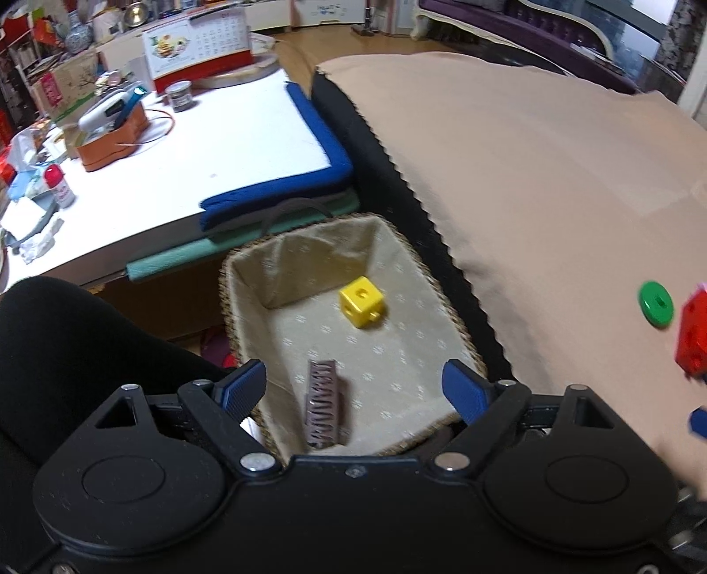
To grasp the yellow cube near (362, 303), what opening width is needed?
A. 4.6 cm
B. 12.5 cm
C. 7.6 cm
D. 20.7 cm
A
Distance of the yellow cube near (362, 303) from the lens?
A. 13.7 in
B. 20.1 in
A
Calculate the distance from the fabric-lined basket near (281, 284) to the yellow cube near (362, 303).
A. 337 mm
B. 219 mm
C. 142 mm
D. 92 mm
D
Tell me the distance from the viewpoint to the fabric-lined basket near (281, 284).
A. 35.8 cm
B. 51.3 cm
A
